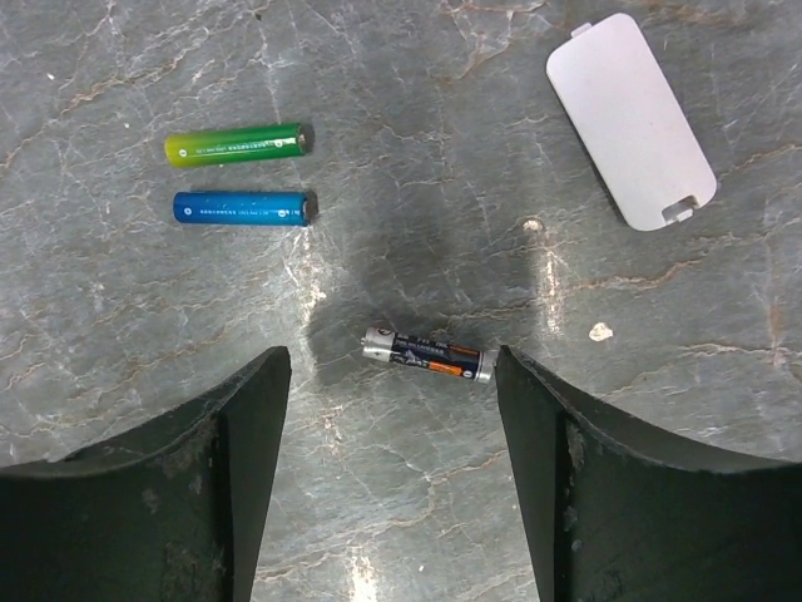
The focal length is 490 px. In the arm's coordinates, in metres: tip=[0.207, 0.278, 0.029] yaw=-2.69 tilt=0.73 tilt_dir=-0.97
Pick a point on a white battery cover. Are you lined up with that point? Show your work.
White battery cover: pixel (629, 119)
Where the gripper would land if it went straight down: (395, 352)
Gap right in the image: about 0.069 m
Gap up in the image: about 0.071 m
Image right, in the arm's axes = (cos(yaw), sin(yaw)) = (cos(-2.69), sin(-2.69)) = (-0.900, -0.436)
Image up, in the arm's axes = (-sin(yaw), cos(yaw)) = (0.436, -0.900)
Move = gap right * image right + gap up * image up = 0.069 * (-0.900, -0.436) + 0.071 * (0.436, -0.900) = (-0.031, -0.094) m
Goal = tip + move = (0.207, 0.278) + (-0.031, -0.094) = (0.176, 0.184) m
Distance to move = sqrt((-0.031)^2 + (-0.094)^2) = 0.099 m
Lined up (within 0.02 m)? 0.099 >= 0.02, so no
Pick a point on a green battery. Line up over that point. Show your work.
Green battery: pixel (239, 147)
Where the gripper would land if it went straight down: (395, 352)
Gap right in the image: about -0.046 m
Gap up in the image: about 0.065 m
Image right, in the arm's axes = (cos(yaw), sin(yaw)) = (cos(-2.69), sin(-2.69)) = (-0.900, -0.436)
Image up, in the arm's axes = (-sin(yaw), cos(yaw)) = (0.436, -0.900)
Move = gap right * image right + gap up * image up = -0.046 * (-0.900, -0.436) + 0.065 * (0.436, -0.900) = (0.070, -0.038) m
Goal = tip + move = (0.207, 0.278) + (0.070, -0.038) = (0.277, 0.240) m
Distance to move = sqrt(0.070^2 + (-0.038)^2) = 0.080 m
Lined up before moving (within 0.02 m)? 0.080 >= 0.02, so no
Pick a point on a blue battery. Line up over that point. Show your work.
Blue battery: pixel (244, 208)
Where the gripper would land if it went straight down: (395, 352)
Gap right in the image: about -0.046 m
Gap up in the image: about 0.047 m
Image right, in the arm's axes = (cos(yaw), sin(yaw)) = (cos(-2.69), sin(-2.69)) = (-0.900, -0.436)
Image up, in the arm's axes = (-sin(yaw), cos(yaw)) = (0.436, -0.900)
Move = gap right * image right + gap up * image up = -0.046 * (-0.900, -0.436) + 0.047 * (0.436, -0.900) = (0.062, -0.022) m
Goal = tip + move = (0.207, 0.278) + (0.062, -0.022) = (0.269, 0.256) m
Distance to move = sqrt(0.062^2 + (-0.022)^2) = 0.066 m
Lined up before moving (within 0.02 m)? 0.066 >= 0.02, so no
